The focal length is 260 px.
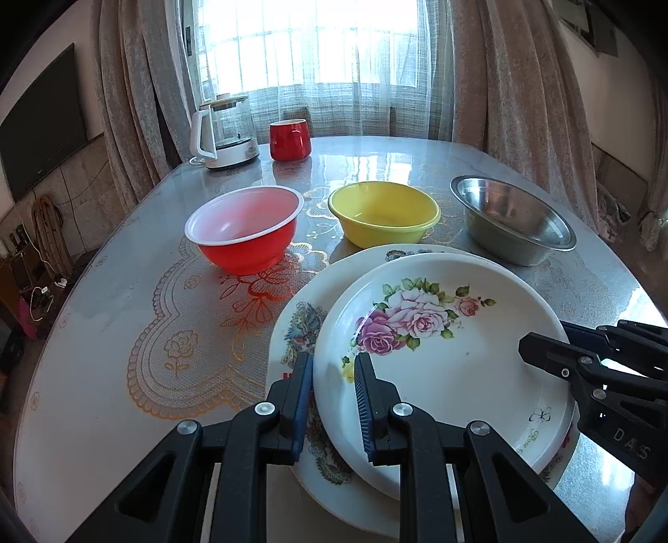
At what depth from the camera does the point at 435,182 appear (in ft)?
1.328

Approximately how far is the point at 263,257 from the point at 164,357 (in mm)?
121

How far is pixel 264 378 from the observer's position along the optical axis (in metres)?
0.162

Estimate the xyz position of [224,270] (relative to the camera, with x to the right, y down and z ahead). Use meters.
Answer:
(-0.108, -0.021, 0.244)

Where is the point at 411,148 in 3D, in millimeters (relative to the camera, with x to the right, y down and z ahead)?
(215, -386, 590)

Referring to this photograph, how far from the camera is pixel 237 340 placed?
18.4 centimetres

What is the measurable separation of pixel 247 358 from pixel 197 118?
0.496m

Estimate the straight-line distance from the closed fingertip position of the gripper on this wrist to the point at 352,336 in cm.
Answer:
2.0

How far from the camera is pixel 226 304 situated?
0.211 m

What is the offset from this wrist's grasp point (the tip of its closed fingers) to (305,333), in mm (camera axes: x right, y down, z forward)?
(-15, -10, 16)

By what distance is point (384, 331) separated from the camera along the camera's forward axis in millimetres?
154

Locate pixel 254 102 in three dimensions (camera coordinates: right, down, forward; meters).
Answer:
(-0.296, -0.728, 0.762)

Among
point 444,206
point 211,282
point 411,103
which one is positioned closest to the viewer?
point 211,282

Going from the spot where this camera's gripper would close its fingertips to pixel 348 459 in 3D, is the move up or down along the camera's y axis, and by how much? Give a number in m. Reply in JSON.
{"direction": "down", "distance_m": 0.032}

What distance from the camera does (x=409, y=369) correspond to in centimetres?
14.4

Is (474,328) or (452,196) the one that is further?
(452,196)

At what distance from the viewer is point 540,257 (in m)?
0.214

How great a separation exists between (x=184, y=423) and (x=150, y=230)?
0.382 m

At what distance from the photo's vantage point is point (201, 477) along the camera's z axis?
55 mm

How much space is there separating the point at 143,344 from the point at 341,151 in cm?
55.7

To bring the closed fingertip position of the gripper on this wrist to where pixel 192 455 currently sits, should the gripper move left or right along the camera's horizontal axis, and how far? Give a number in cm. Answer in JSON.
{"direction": "left", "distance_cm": 3.9}

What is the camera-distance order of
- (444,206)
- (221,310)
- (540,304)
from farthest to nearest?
(444,206), (221,310), (540,304)

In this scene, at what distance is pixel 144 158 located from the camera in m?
0.762

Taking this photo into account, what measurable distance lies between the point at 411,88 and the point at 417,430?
3.880ft

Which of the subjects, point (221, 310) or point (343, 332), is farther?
point (221, 310)

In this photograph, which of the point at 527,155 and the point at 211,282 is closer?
the point at 211,282

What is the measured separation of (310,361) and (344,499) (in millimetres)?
65
